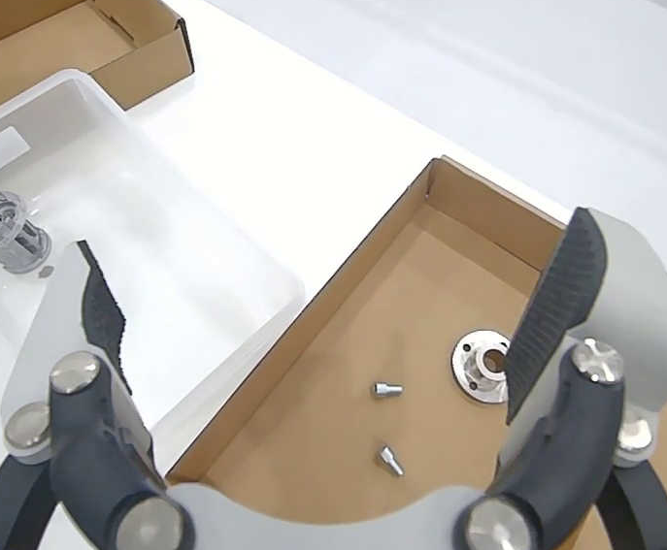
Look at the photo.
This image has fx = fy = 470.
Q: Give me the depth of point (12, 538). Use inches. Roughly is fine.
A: Approximately 3 inches.
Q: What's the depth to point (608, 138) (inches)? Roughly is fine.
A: Approximately 39 inches.
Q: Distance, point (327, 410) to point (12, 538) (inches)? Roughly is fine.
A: Approximately 12 inches.
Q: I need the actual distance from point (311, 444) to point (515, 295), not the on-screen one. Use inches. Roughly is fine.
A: Approximately 8 inches.
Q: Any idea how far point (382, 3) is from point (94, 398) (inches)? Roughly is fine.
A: Approximately 51 inches.
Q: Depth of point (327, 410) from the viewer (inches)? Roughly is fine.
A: Approximately 14 inches.
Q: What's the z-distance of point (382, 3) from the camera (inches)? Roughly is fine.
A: Approximately 45 inches.
